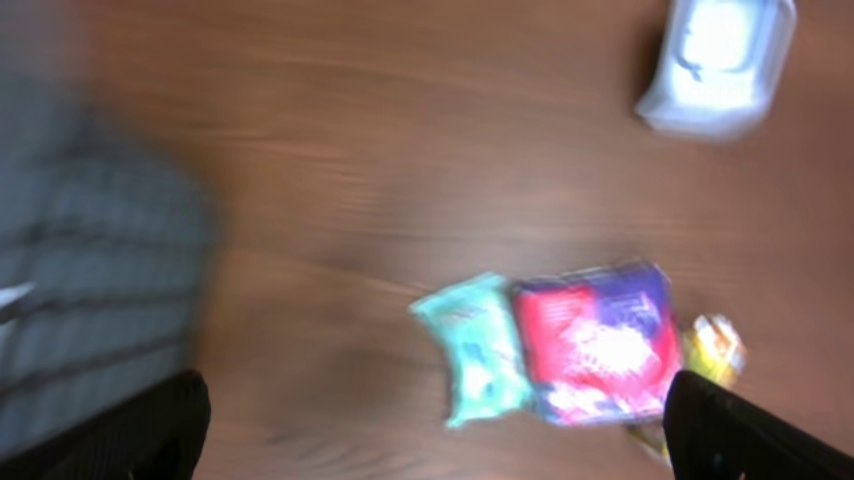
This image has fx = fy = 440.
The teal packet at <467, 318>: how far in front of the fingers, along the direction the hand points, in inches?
approx. 10.2 inches
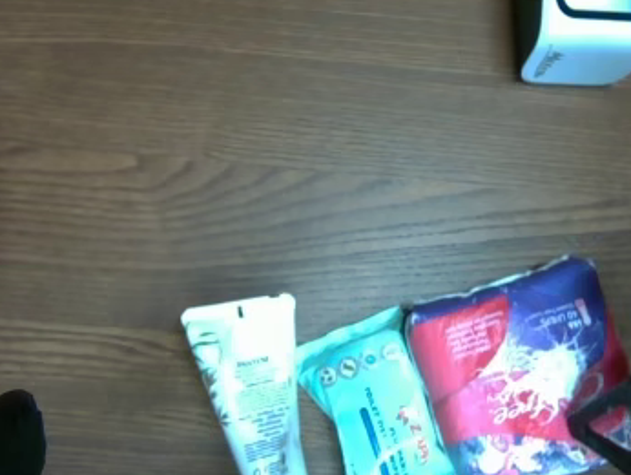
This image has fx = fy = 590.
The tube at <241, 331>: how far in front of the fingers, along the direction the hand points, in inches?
approx. 9.5 inches
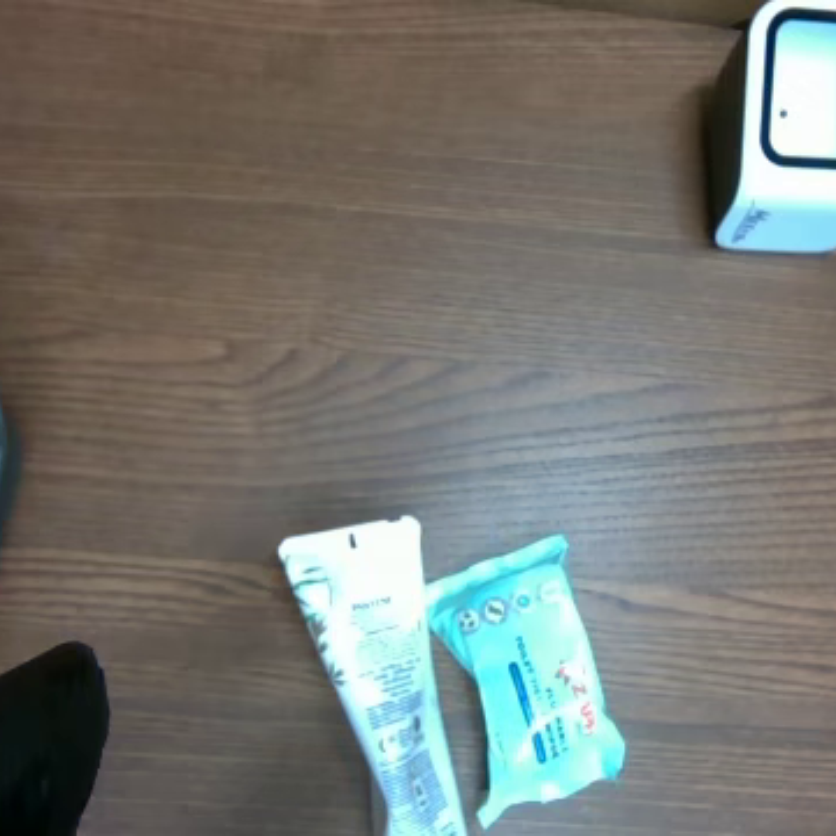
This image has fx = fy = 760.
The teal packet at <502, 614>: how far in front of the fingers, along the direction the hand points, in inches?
approx. 9.2 inches
